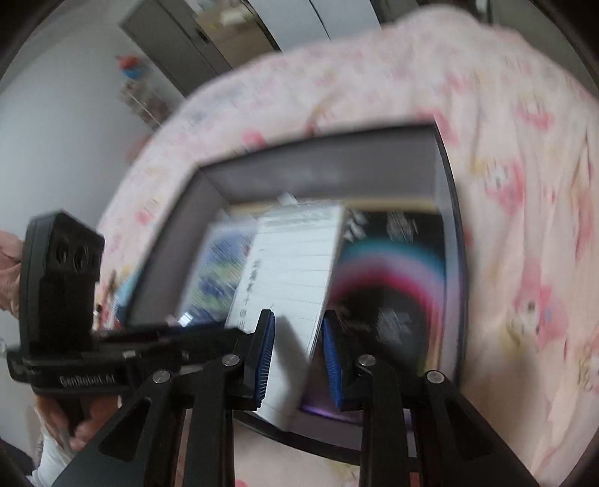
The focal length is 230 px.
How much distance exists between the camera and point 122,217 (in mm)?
600

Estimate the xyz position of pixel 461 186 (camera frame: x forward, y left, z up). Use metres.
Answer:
(0.196, -0.178, 0.075)

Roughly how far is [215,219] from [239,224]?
0.06m

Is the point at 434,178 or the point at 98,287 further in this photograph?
the point at 98,287

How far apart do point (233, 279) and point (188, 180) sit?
0.501ft

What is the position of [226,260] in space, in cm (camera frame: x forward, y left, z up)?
(26.1, 8.2, -0.5)

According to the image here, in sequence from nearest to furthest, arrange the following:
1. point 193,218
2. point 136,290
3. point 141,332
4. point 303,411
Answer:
point 141,332 < point 303,411 < point 136,290 < point 193,218

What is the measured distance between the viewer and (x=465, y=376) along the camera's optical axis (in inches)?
4.92

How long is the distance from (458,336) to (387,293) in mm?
80

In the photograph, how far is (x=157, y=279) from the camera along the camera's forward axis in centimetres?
24.2

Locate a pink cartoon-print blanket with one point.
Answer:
[524,187]

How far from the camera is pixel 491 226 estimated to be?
161mm

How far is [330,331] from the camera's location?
9.9cm

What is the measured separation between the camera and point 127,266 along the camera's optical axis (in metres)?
0.44

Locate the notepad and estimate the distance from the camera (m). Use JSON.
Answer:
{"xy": [288, 277], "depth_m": 0.139}

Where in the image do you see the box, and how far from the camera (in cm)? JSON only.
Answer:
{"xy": [318, 172], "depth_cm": 24.0}

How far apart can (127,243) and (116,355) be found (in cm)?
55.2

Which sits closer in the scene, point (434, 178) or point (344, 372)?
point (344, 372)

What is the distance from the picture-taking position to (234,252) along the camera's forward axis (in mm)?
260

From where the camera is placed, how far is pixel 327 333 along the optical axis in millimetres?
99
